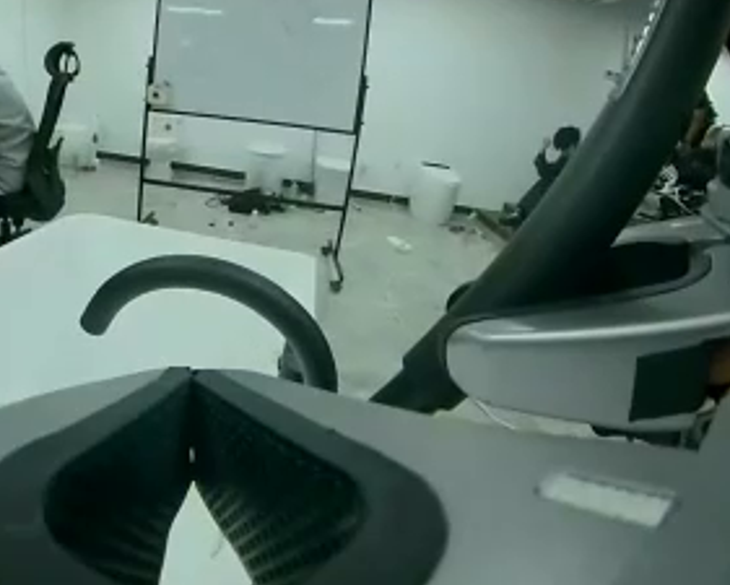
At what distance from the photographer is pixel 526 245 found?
132 mm

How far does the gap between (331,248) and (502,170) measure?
250.2 centimetres

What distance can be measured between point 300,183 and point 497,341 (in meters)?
3.951

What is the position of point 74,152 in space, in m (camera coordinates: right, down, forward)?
(-2.725, -1.276, 2.871)

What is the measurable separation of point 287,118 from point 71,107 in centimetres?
316.5

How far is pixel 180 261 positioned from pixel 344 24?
6.580 ft

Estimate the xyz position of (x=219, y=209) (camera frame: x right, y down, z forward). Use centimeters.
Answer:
(-107.0, -61.1, 280.8)

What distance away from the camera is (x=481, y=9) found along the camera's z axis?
3427 mm

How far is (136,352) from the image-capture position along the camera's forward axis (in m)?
0.962

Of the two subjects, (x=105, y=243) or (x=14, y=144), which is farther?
(x=14, y=144)

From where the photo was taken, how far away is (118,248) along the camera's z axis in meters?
0.923

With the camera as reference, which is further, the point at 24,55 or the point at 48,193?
the point at 24,55

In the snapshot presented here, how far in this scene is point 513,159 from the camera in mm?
4132

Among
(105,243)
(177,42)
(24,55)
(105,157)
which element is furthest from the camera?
(105,157)

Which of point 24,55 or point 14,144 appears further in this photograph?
point 24,55

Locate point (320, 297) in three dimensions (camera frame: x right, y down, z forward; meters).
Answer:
(-0.217, 0.029, 2.055)

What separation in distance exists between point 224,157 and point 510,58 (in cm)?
308.3

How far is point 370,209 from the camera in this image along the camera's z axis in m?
3.792

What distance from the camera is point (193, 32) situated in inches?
62.60

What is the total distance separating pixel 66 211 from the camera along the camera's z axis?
2076 millimetres

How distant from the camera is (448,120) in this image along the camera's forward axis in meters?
3.849

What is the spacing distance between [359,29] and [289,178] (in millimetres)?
2231

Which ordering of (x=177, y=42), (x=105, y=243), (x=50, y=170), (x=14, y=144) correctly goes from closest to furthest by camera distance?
(x=105, y=243)
(x=14, y=144)
(x=50, y=170)
(x=177, y=42)
